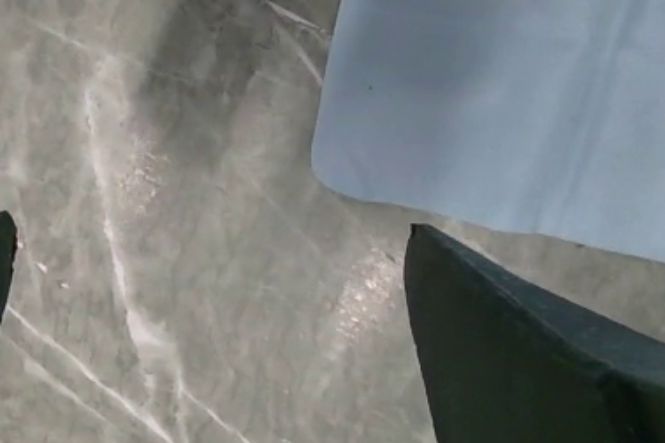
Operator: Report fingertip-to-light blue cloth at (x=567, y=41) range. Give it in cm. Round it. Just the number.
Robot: 11
